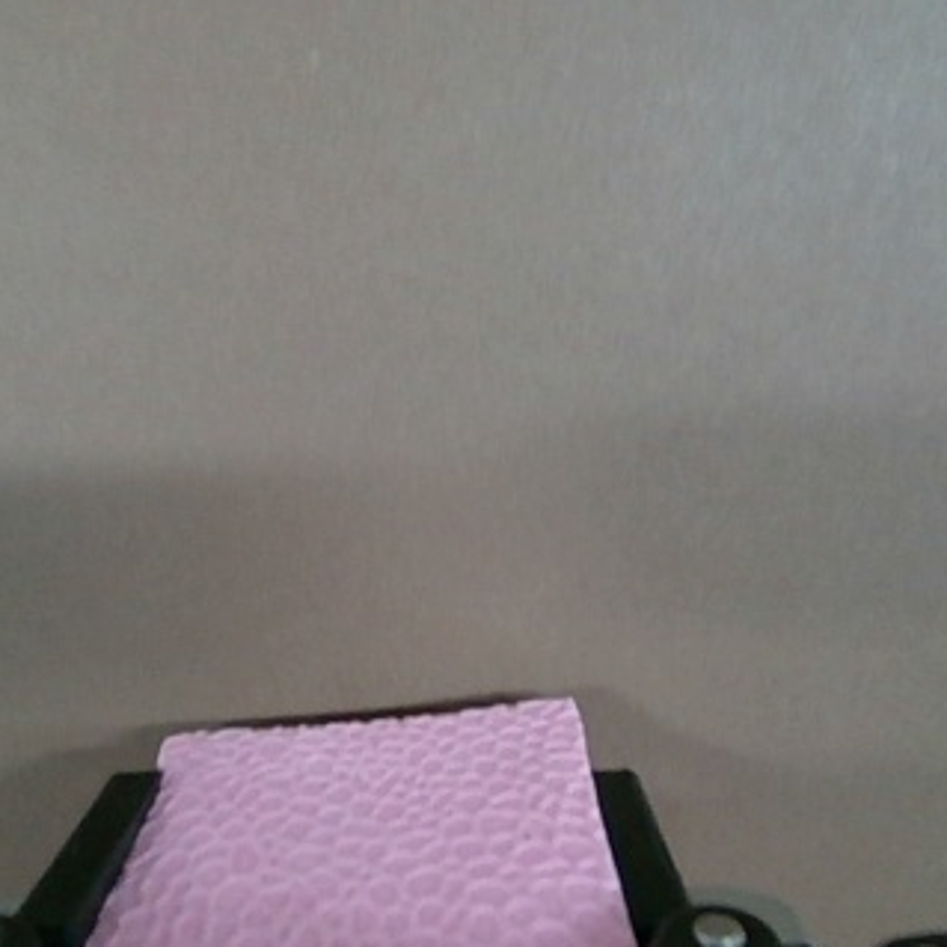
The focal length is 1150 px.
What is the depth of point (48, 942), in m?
0.12
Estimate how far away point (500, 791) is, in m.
0.14
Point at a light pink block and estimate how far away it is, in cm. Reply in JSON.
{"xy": [390, 874], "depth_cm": 12.8}
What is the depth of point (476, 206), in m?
0.17
